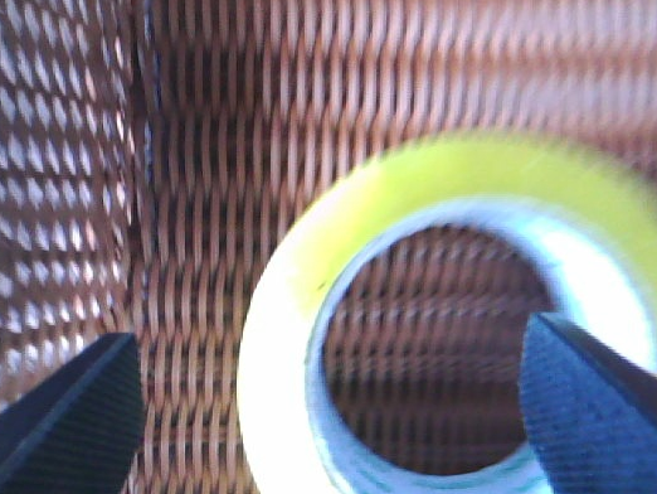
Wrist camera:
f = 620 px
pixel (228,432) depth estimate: 204 mm
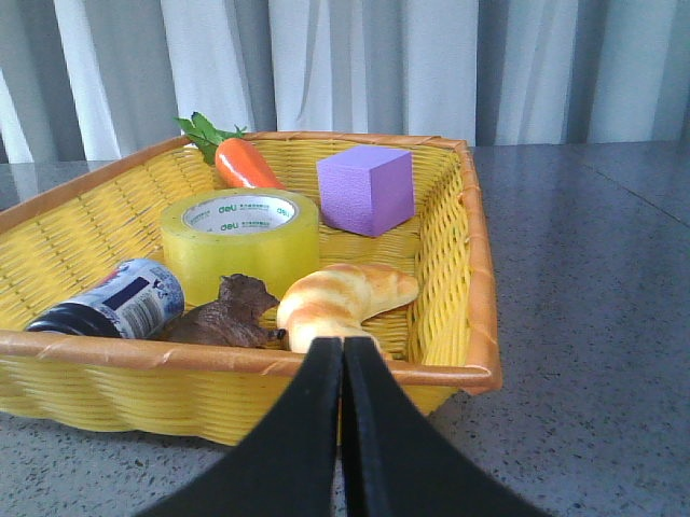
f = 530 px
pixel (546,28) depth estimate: 678 mm
